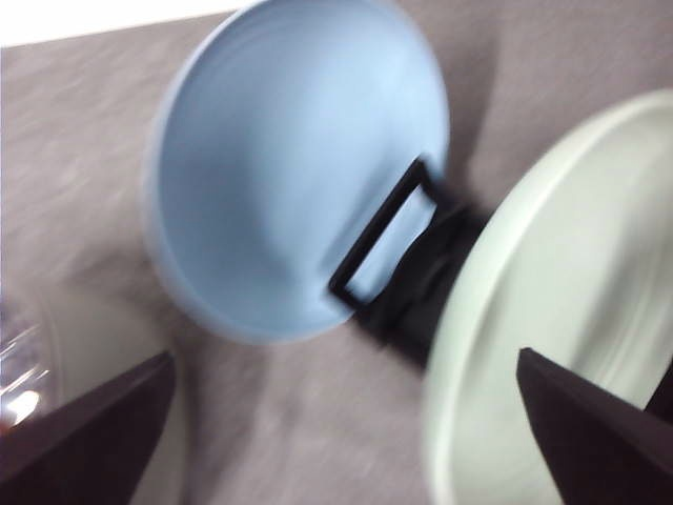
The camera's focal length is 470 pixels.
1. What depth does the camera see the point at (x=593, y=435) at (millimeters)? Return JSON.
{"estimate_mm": 82}
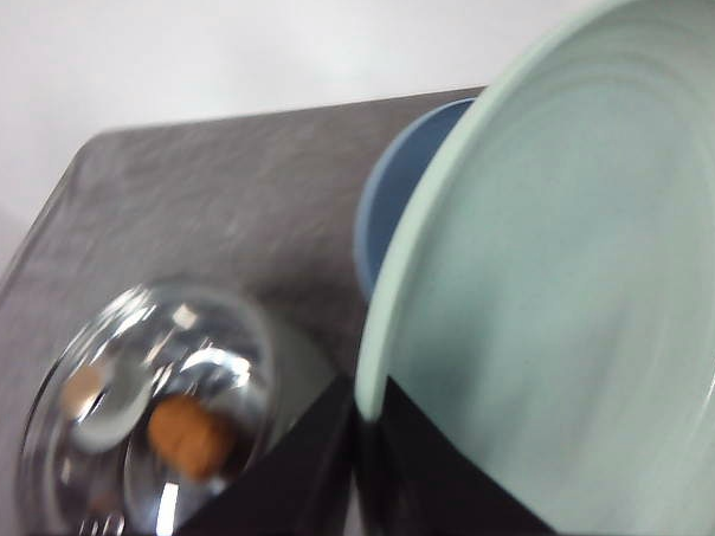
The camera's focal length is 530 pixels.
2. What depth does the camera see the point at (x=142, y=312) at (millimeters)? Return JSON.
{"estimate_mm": 449}
